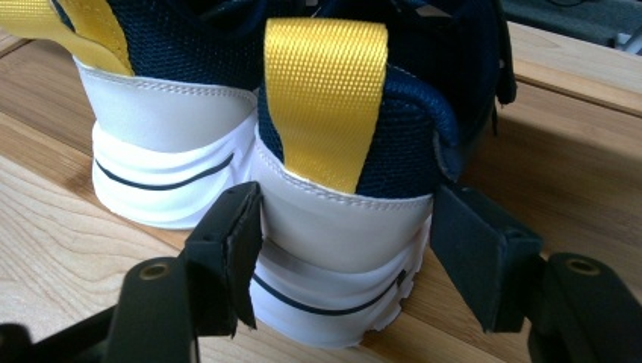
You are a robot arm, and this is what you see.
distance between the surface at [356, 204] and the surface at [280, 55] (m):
0.050
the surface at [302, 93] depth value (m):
0.065
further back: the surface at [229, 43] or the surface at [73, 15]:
surface at [229, 43]
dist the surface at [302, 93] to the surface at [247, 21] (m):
0.075
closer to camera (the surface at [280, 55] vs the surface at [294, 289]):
surface at [280, 55]
